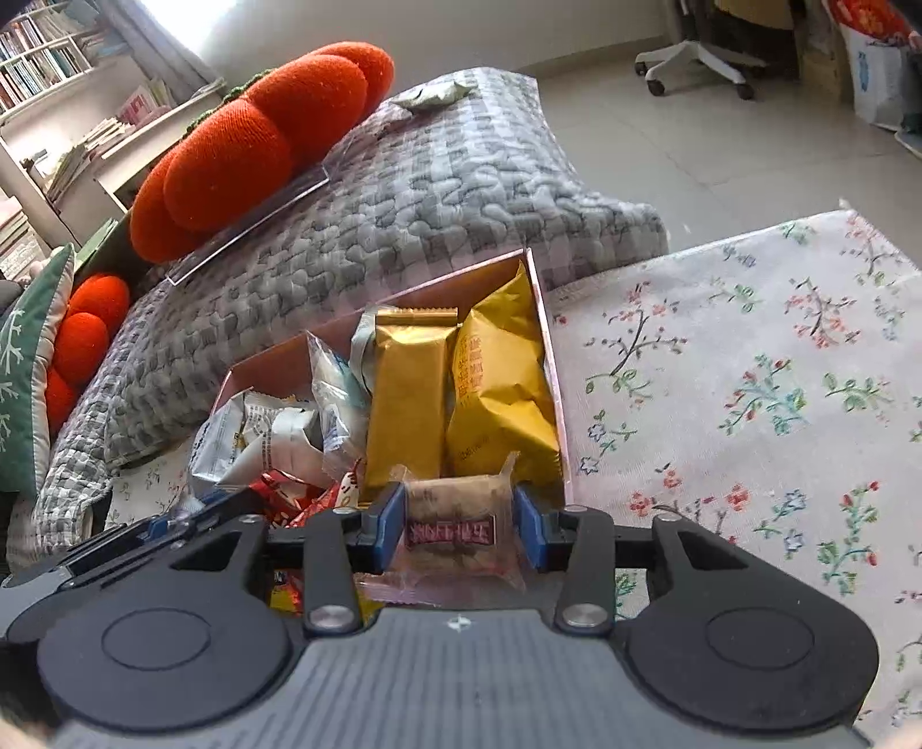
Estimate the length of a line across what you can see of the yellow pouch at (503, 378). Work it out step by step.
Actual span ≈ 3.9 cm
Opposite edges: (453, 385), (544, 374)
Span in the image = sqrt((544 - 453)^2 + (385 - 374)^2) = 92 px
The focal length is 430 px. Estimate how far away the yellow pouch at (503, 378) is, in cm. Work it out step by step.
Depth = focal length * actual span / span in the image = 430 * 3.9 / 92 = 18.2 cm
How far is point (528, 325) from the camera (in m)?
0.20
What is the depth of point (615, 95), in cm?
120.0
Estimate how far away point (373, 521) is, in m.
0.10
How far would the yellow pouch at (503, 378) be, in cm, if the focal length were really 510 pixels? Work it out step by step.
Depth = focal length * actual span / span in the image = 510 * 3.9 / 92 = 21.6 cm
